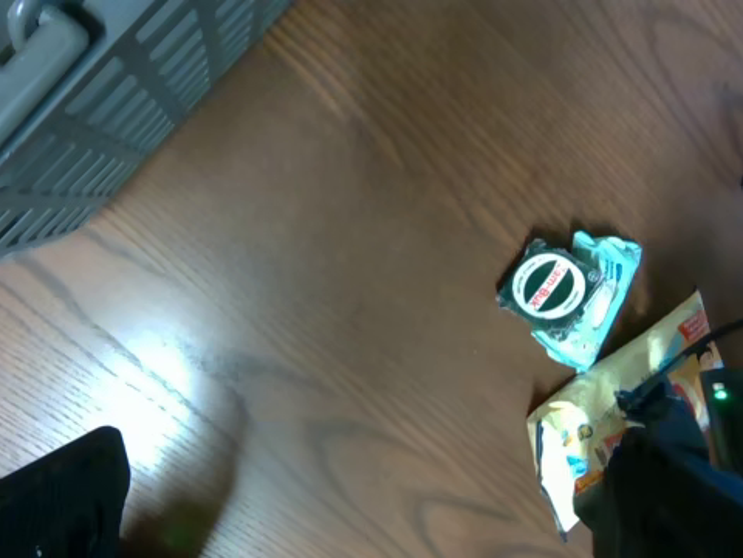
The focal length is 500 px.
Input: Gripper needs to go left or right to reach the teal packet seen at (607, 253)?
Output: Right
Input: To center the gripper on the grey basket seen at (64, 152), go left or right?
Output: Left
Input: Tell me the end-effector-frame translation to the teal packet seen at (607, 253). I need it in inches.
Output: 8.0 inches to the right, 3.7 inches down, 12.5 inches forward
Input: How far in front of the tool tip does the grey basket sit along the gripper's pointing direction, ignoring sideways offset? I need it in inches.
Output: 5.4 inches
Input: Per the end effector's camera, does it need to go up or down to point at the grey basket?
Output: Up
